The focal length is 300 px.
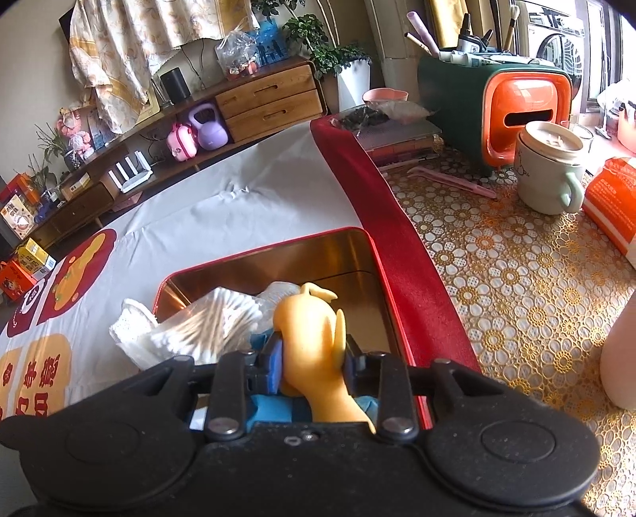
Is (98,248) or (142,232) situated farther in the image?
(98,248)

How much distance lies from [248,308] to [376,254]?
9.0 cm

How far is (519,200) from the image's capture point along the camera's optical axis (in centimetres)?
26.9

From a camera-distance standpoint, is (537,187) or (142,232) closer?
(537,187)

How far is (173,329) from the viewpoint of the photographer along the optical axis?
0.170 m

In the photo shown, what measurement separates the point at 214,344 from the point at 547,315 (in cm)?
24.9

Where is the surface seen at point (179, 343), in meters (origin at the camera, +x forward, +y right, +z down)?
(0.160, -0.079, 0.043)

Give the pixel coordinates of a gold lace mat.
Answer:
(517, 259)

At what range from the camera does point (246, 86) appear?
3.957 feet

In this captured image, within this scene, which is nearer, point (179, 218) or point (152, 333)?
point (152, 333)

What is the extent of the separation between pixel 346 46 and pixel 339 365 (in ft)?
5.251

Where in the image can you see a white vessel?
(620, 358)

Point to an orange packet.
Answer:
(612,203)

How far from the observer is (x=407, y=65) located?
1.174 m

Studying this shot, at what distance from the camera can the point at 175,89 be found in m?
1.315

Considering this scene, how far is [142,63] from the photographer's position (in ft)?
3.620

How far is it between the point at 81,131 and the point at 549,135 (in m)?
2.169

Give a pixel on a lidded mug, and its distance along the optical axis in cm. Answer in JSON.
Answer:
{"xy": [551, 171], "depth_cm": 20.0}

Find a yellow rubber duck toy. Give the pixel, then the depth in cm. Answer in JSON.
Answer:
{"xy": [310, 338], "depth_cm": 13.9}

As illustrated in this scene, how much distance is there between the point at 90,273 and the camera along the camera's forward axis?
40.5 centimetres

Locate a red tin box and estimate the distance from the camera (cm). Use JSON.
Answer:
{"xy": [382, 278], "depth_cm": 17.8}

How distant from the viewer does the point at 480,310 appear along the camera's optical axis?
0.679 ft

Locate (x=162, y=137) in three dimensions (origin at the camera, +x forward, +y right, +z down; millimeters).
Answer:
(1527, -925, -819)
